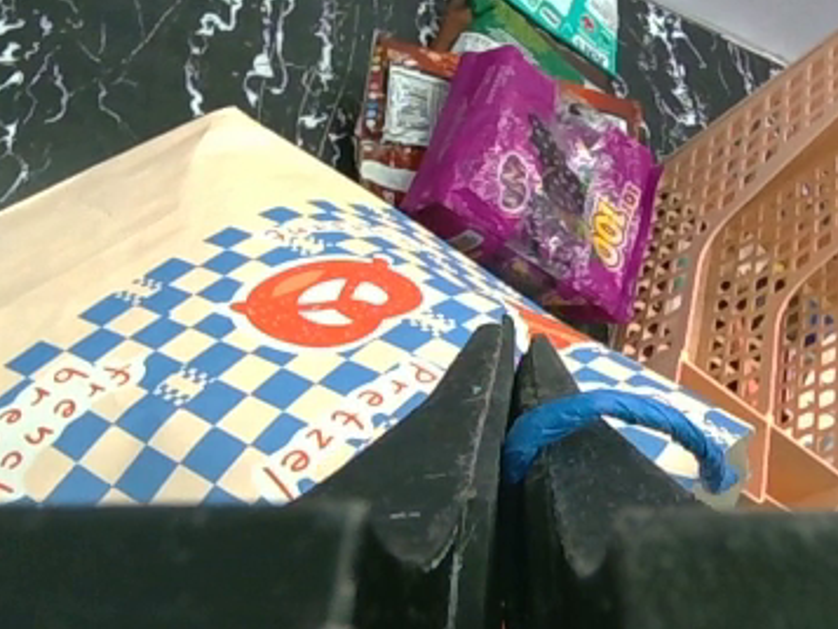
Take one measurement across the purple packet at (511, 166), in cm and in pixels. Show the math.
Real size: about 17.0 cm
Edges: (440, 117), (641, 255)
Size in the image = sqrt((641 - 440)^2 + (255 - 117)^2) = 244 px
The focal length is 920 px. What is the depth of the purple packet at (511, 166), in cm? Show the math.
Distance from the camera = focal length * real size / size in the image = 920 * 17.0 / 244 = 64.1 cm
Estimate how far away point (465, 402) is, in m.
0.106
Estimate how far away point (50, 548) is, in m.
0.032
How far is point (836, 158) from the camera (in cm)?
72.7
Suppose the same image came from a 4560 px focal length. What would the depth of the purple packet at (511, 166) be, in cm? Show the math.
Distance from the camera = focal length * real size / size in the image = 4560 * 17.0 / 244 = 317.7 cm
